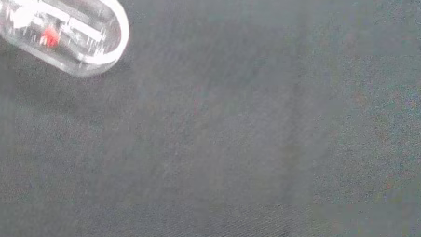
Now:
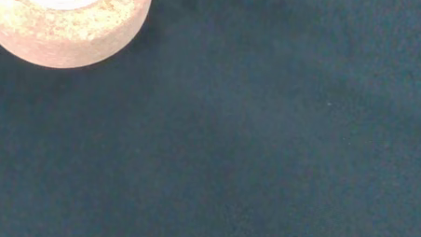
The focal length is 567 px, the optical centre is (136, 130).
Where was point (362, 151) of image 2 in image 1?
out of view
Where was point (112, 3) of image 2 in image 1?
out of view
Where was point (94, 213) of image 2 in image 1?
out of view
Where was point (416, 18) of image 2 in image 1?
[40, 200]
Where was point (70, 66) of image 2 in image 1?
out of view
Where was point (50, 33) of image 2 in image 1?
out of view
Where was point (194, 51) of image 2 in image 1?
out of view
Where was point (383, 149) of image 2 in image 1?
out of view
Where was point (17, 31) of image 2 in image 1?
out of view
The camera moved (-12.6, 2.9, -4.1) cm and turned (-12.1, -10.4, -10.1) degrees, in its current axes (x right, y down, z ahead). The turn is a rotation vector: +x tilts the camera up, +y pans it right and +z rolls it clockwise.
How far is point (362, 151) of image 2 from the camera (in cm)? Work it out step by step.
Same point in image 1: out of view, so can't triangulate
Depth ~ 24.7 cm
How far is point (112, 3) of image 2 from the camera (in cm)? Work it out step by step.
Same point in image 1: out of view, so can't triangulate
Depth ~ 21.8 cm
